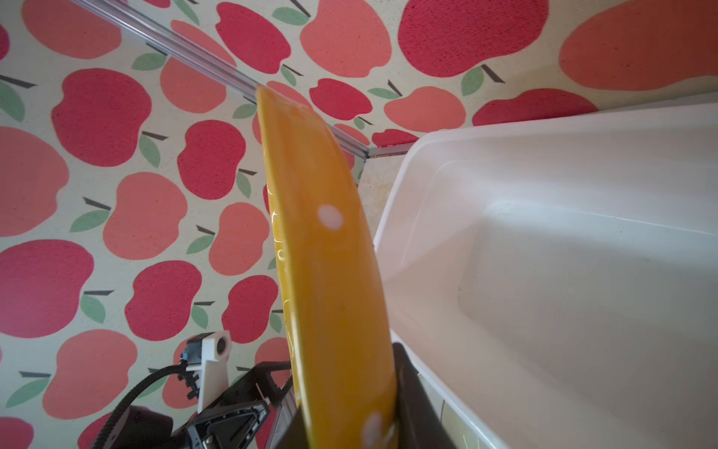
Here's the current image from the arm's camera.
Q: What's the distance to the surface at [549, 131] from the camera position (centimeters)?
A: Roughly 21.7 centimeters.
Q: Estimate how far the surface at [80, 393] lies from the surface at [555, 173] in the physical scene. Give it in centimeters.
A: Just about 96.0 centimeters.
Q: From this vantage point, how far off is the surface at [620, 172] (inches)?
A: Looks like 8.9 inches.
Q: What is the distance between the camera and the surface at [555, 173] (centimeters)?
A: The camera is 26.8 centimeters from the surface at [555, 173].
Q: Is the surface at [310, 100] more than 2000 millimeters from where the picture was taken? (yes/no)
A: no
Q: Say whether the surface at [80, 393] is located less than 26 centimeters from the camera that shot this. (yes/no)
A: no
